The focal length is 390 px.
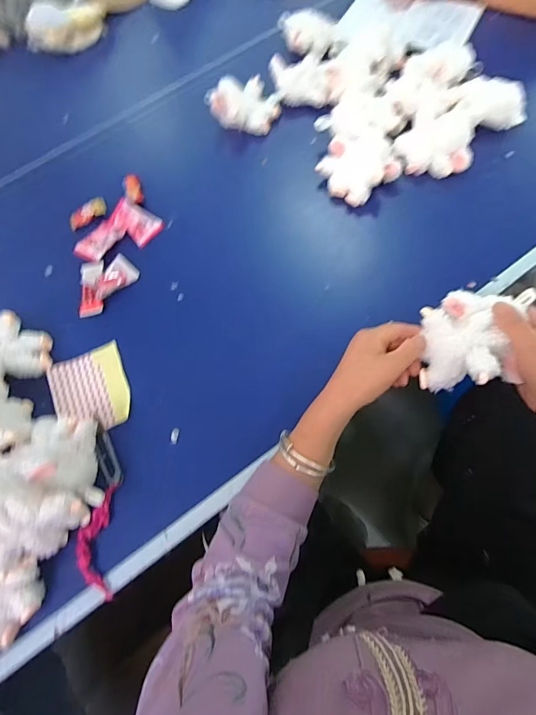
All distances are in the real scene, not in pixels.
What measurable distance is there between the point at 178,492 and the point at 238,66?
0.766 meters

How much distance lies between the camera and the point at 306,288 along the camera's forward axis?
1.878ft

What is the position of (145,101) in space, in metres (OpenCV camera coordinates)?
(-0.260, -0.543, 0.822)

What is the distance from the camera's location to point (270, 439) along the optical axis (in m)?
0.491

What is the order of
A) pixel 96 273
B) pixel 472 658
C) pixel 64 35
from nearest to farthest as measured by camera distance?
pixel 472 658 → pixel 96 273 → pixel 64 35

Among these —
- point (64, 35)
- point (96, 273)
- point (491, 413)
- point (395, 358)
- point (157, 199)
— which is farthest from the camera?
point (64, 35)

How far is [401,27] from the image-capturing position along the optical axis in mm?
756

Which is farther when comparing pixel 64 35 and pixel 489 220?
pixel 64 35

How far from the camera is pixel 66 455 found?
43.2 centimetres

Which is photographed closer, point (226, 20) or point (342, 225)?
point (342, 225)

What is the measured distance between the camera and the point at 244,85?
0.722 metres

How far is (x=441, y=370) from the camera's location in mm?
432

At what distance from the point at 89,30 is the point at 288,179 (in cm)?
69.9

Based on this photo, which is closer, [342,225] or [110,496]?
[110,496]

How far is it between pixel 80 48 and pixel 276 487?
3.618 ft

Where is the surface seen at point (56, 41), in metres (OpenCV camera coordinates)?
(-0.480, -0.716, 0.880)

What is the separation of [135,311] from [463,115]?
23.59 inches

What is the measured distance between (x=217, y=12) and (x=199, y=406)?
98.0cm

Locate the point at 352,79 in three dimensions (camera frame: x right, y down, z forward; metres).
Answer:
(0.153, -0.499, 0.698)

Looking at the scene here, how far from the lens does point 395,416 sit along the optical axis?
1.055m

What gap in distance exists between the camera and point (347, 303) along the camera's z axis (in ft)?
1.790

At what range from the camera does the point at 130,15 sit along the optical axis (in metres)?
0.952

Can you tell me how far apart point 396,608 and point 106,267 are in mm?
609
